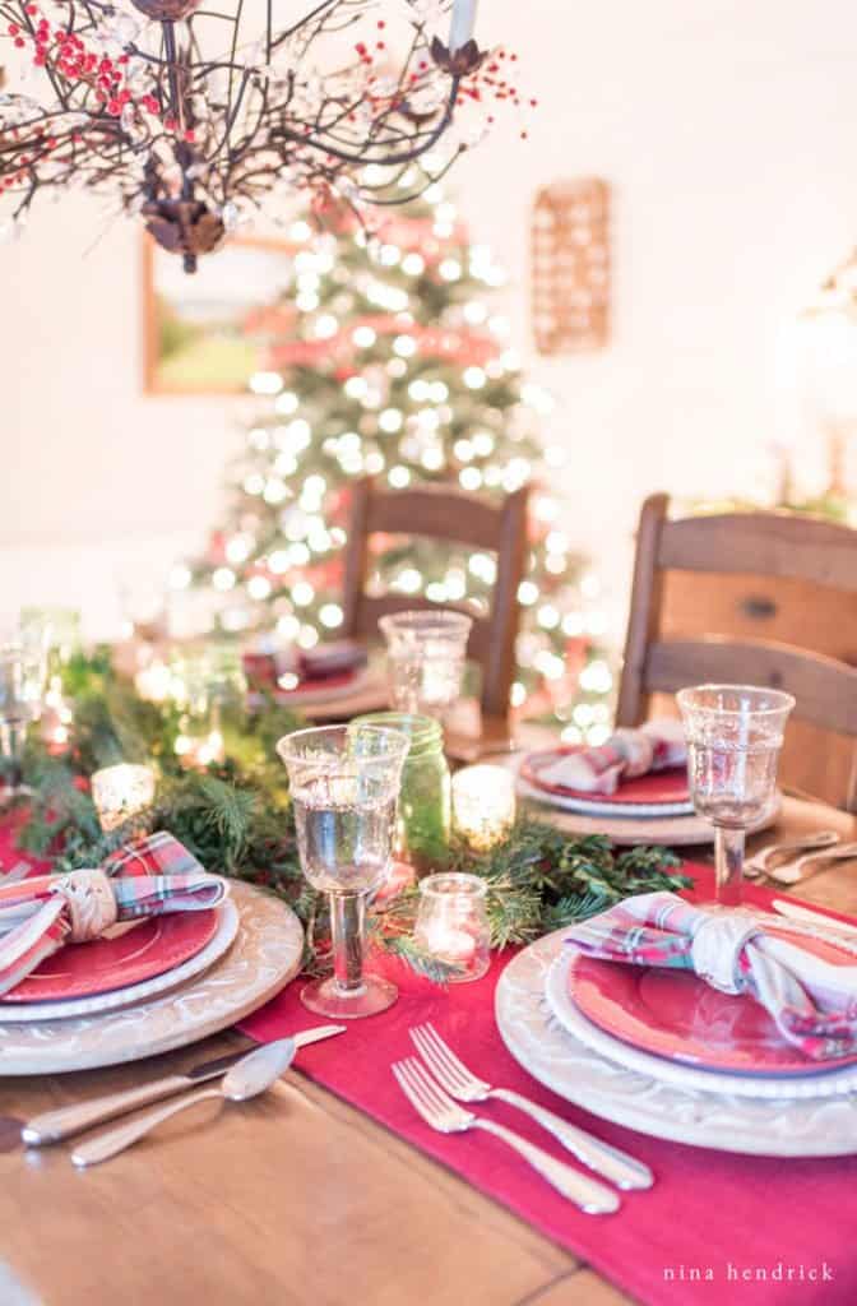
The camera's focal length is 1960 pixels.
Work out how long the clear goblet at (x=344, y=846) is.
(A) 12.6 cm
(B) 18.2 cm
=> (B)
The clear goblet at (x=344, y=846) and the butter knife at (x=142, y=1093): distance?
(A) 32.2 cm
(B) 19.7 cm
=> (B)
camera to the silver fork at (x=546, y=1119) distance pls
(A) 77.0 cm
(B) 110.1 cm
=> (B)
